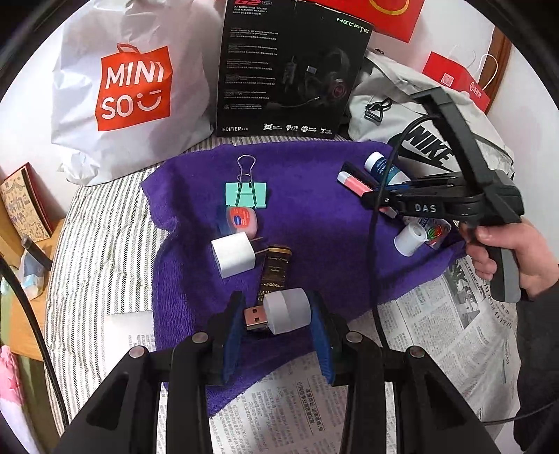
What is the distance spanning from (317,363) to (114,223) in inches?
9.62

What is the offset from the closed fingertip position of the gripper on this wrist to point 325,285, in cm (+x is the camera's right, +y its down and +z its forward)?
(4.4, 0.3, 5.2)

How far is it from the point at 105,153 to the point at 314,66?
29.7cm

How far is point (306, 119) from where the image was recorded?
0.305 m

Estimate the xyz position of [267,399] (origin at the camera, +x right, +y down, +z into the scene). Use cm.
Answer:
(-0.7, 11.5, 12.7)

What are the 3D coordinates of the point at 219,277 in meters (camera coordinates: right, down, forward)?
(-0.046, 0.028, 0.169)

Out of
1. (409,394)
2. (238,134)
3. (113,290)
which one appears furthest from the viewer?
(238,134)

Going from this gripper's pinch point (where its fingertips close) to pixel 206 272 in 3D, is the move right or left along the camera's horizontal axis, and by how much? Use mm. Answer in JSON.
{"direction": "left", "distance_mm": 55}

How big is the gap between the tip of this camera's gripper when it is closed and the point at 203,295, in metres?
0.053

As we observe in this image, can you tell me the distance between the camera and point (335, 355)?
0.071 metres

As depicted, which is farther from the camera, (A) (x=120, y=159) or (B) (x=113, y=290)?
(A) (x=120, y=159)

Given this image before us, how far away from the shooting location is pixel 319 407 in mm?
127

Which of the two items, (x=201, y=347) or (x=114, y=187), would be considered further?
(x=114, y=187)

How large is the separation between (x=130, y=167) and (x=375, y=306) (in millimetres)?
321

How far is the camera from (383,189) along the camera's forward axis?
0.684 feet

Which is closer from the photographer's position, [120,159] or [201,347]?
[201,347]

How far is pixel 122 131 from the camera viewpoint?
0.536ft

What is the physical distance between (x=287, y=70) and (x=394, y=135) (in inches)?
8.07

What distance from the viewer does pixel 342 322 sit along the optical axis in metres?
0.088

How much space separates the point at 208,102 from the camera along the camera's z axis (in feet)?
0.803

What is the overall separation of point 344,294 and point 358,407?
0.140 meters

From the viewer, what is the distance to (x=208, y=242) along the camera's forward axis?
0.185 m

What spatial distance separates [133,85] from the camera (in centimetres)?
12.7

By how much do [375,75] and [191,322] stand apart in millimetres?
387

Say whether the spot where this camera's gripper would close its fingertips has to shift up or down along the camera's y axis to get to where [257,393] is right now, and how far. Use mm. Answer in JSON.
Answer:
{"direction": "down", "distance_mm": 76}

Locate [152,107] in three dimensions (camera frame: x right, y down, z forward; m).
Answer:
(-0.126, -0.138, 0.159)

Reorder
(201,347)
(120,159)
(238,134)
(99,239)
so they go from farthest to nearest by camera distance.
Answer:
(238,134)
(120,159)
(99,239)
(201,347)
